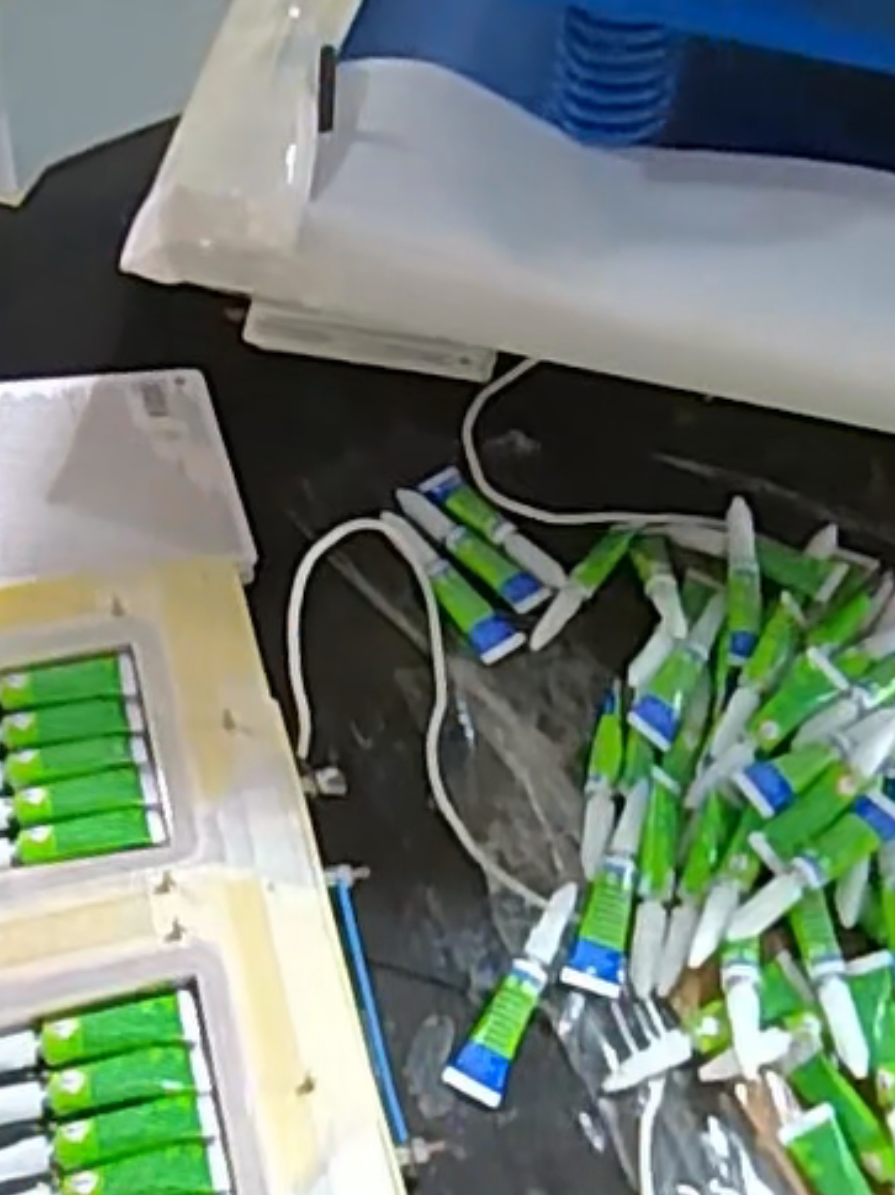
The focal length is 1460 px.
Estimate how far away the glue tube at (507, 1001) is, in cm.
51.7
